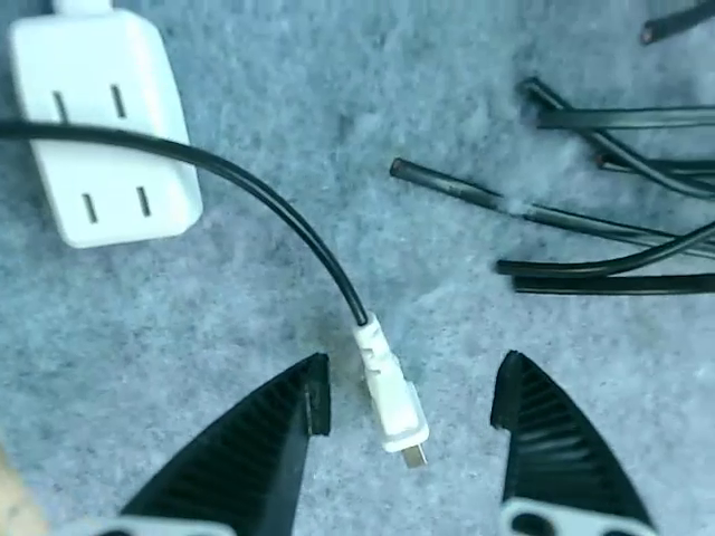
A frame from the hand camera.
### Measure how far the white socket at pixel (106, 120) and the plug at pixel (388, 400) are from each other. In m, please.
0.098 meters

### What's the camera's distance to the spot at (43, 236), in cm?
12.9 centimeters

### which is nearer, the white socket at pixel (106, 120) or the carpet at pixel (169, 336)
the white socket

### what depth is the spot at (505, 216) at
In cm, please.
15.2 centimeters

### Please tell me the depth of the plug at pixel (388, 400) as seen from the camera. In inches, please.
5.5 inches

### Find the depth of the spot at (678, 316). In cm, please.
18.0 centimeters

